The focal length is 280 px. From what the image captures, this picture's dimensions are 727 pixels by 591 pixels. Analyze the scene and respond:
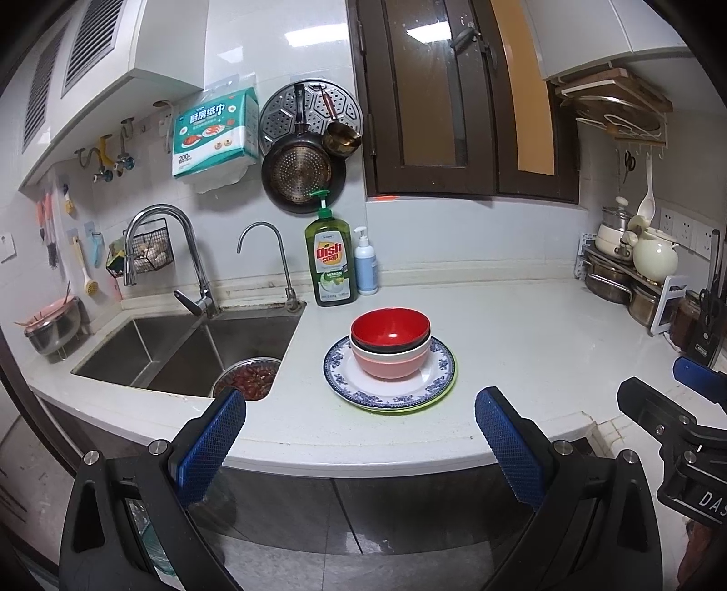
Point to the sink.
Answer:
[191,350]

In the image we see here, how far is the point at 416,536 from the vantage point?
20.77 inches

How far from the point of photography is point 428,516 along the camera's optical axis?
0.445 meters

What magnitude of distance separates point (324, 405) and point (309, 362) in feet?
0.400

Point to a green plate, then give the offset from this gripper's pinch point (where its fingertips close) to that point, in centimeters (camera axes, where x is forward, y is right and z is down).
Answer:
(436,400), offset (27.7, 11.9, 10.8)

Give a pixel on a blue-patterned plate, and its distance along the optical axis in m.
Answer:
(346, 373), 0.453 m

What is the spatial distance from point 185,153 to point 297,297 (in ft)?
1.753

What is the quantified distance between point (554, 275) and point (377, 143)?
2.330ft

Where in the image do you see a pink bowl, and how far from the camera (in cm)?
(391,362), 39.2 cm

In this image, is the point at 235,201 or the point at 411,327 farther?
the point at 235,201

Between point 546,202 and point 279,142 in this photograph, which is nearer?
point 279,142

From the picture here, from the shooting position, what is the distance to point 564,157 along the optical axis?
0.660 meters

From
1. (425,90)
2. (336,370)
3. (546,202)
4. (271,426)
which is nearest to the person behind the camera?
(271,426)

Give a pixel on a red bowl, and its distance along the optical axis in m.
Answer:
(390,330), 0.485 m

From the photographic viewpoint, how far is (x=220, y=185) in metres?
0.636

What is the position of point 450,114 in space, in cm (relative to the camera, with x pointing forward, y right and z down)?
(63.8, 26.0, -56.3)

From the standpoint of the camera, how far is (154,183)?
2.237 feet

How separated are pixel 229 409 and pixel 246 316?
2.372ft

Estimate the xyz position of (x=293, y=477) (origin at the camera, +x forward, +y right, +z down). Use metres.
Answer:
(0.359, -0.101, 0.254)

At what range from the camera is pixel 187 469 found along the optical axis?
0.061 meters

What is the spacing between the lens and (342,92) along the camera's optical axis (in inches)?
22.37

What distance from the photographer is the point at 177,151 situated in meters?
0.541

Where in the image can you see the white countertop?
(523, 337)
